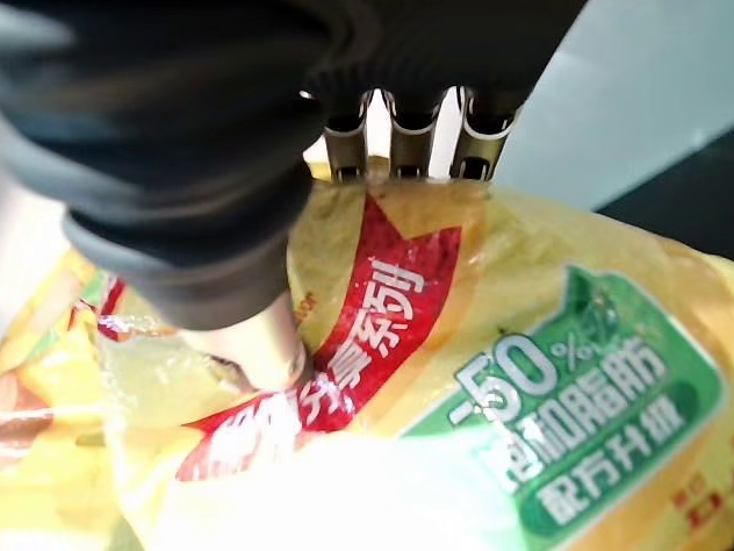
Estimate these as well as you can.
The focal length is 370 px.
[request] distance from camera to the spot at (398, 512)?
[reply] approx. 0.085 metres
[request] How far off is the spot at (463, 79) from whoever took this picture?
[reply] approx. 0.079 metres
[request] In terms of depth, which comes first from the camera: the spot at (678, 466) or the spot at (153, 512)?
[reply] the spot at (678, 466)
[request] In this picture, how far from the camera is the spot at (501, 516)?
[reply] approx. 0.080 metres
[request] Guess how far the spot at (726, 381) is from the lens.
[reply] approx. 0.086 metres
